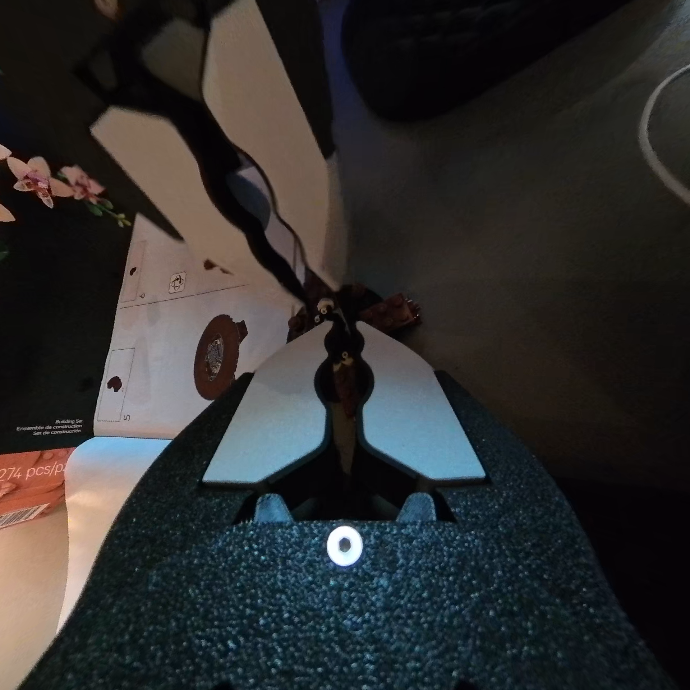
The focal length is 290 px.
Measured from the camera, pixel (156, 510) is 59mm away.
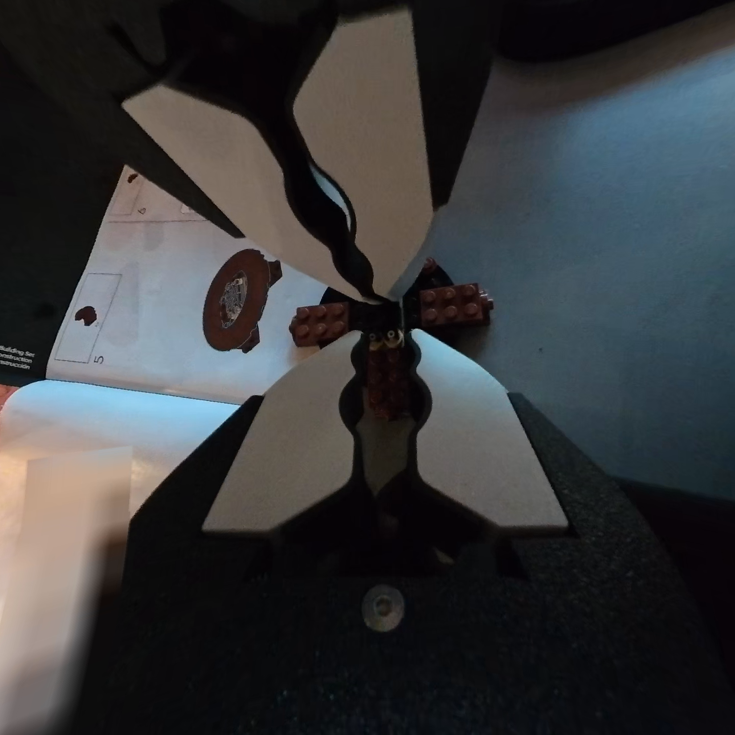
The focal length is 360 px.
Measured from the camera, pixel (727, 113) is 139mm away.
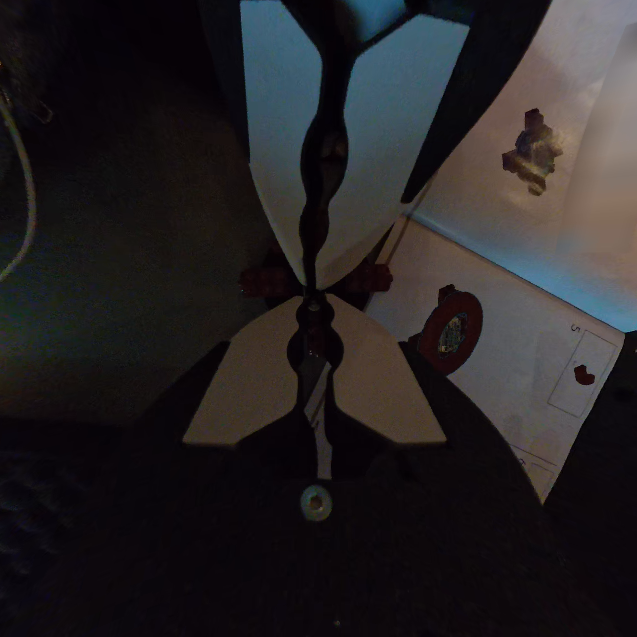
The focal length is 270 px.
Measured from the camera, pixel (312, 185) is 101mm away.
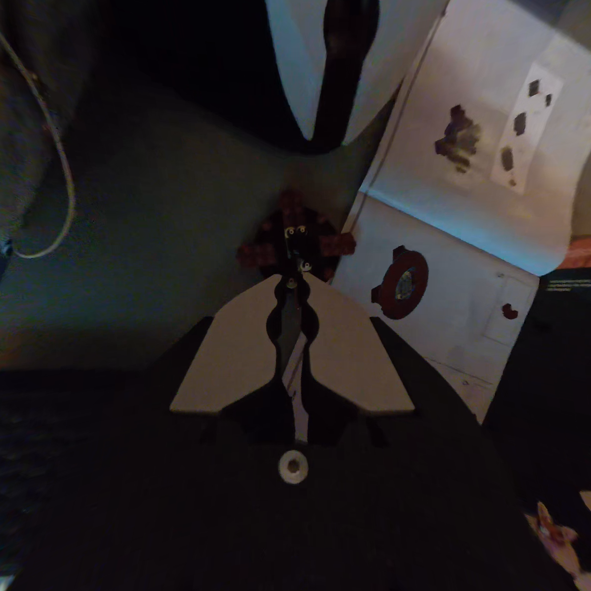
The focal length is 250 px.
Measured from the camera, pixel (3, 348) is 168mm away.
